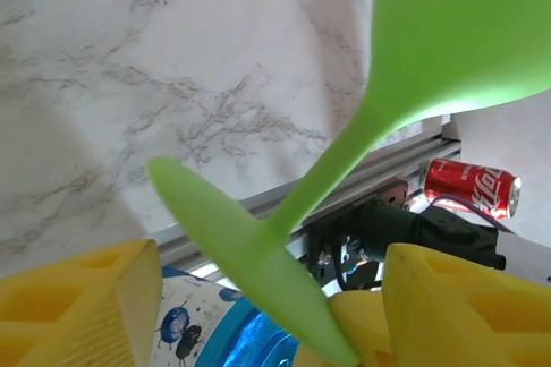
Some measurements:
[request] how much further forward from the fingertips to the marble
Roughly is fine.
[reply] 179 mm
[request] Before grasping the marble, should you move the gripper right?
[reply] no
